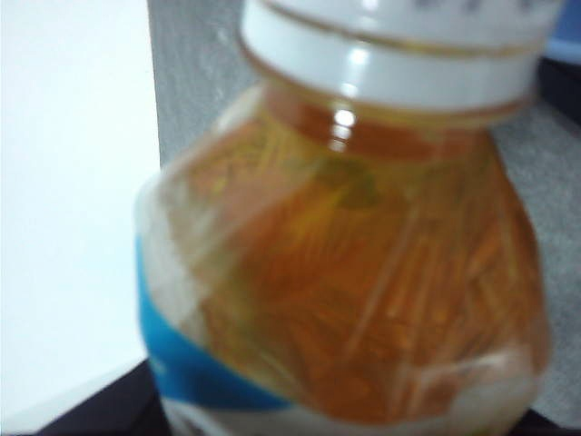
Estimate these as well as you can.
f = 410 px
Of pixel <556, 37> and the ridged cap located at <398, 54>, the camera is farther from the ridged cap located at <398, 54>.
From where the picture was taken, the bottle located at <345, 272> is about 19 cm away.
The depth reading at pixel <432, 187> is 21 cm.
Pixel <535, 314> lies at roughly 18 cm from the camera.
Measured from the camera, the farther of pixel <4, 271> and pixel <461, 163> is pixel <4, 271>.
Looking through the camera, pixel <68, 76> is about 54 cm away.
